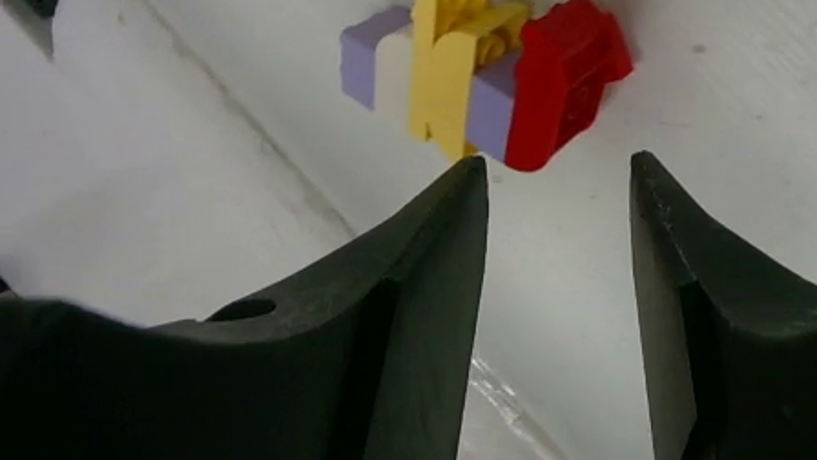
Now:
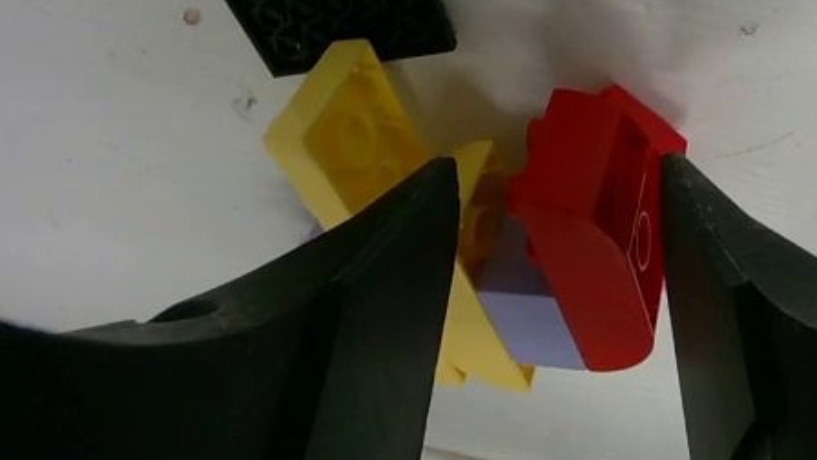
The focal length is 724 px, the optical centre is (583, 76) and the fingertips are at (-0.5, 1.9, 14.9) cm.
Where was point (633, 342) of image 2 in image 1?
[537, 154]
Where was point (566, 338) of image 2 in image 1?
[499, 133]
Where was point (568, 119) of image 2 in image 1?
[576, 13]
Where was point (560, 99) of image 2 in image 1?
[579, 0]
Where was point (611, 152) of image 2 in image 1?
[589, 43]
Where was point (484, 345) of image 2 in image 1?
[454, 116]
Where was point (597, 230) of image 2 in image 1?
[555, 69]
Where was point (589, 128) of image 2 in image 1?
[585, 23]
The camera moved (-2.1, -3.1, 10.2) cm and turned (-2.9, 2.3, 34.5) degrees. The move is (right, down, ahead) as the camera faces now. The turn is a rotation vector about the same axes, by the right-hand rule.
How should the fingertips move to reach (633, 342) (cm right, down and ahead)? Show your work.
In image 1: (537, 154)
Lens distortion: small
Without the rotation = (537, 154) rotated by (2.9, -2.3, -34.5) degrees = (551, 140)
Parallax in y = 140 − 342 = -202 px
Pixels from centre = 140 − 76 = 64 px
Depth = (focal length × move down − pixels from centre × move ahead) / parallax = (724 × (-3.1) − 64 × 10.2) / (-202) = (-2244.4 − 652.8) / (-202) = -2897.2 / (-202) = 14.3 cm
Right of the camera = (x − centre x) × depth / focal length = (633 − 583) × 14.3 / 724 = 1.0 cm
Down from the camera = (y − centre y) × depth / focal length = (342 − 76) × 14.3 / 724 = 5.3 cm
Offset = (right, down, depth) − fingertips = (1.0, 5.3, 14.3) − (-0.5, 1.9, 14.9) = (1.5, 3.4, -0.6) cm
Would the fingertips close on that exact spot? maybe
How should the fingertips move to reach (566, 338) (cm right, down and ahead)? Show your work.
In image 1: (499, 133)
Lens distortion: small
Without the rotation = (499, 133) rotated by (2.9, -2.3, -34.5) degrees = (508, 145)
Parallax in y = 145 − 338 = -193 px
Pixels from centre = 145 − 76 = 69 px
Depth = (focal length × move down − pixels from centre × move ahead) / parallax = (724 × (-3.1) − 69 × 10.2) / (-193) = (-2244.4 − 703.8) / (-193) = -2948.2 / (-193) = 15.3 cm
Right of the camera = (x − centre x) × depth / focal length = (566 − 583) × 15.3 / 724 = -0.4 cm
Down from the camera = (y − centre y) × depth / focal length = (338 − 76) × 15.3 / 724 = 5.5 cm
Offset = (right, down, depth) − fingertips = (-0.4, 5.5, 15.3) − (-0.5, 1.9, 14.9) = (0.1, 3.6, 0.4) cm
Would the fingertips close on that exact spot? no
